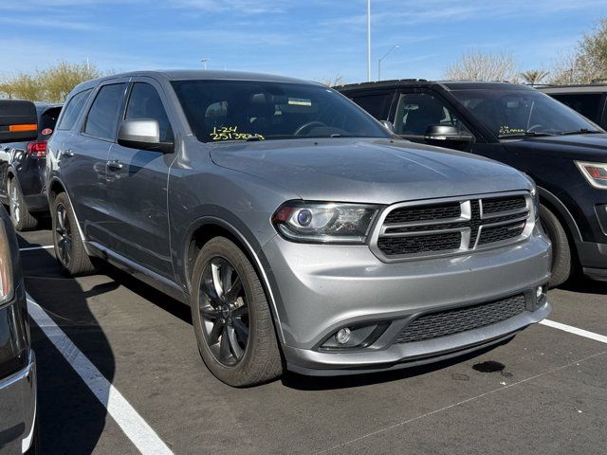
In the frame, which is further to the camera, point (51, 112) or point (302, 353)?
point (51, 112)

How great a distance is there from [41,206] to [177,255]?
17.6ft

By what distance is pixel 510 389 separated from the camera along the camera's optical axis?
349 centimetres

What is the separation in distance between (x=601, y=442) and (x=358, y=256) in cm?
141

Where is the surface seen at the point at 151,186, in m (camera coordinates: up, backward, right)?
(0.27, -4.09, -0.99)

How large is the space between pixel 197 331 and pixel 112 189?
1.51 metres

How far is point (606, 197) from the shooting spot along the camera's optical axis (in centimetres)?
486

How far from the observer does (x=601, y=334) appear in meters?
4.36

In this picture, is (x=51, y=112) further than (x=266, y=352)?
Yes

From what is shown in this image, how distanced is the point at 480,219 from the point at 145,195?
2.15 metres

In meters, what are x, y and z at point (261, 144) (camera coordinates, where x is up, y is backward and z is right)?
(0.51, -3.90, -0.26)

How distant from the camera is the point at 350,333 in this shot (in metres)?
3.00

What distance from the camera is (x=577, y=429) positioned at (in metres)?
3.03

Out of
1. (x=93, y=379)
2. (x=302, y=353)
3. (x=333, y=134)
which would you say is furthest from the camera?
(x=333, y=134)

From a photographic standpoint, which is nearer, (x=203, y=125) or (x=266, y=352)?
(x=266, y=352)

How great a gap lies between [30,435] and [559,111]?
5.93 meters

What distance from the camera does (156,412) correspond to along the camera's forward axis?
329 cm

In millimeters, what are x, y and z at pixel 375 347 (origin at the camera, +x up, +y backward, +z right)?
(-569, -2992, 340)

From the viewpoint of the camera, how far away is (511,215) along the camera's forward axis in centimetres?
353

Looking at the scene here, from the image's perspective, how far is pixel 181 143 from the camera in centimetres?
392

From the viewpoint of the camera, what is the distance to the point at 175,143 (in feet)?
13.0

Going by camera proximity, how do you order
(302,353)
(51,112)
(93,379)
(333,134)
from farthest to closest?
(51,112)
(333,134)
(93,379)
(302,353)

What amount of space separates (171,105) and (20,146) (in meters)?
5.35
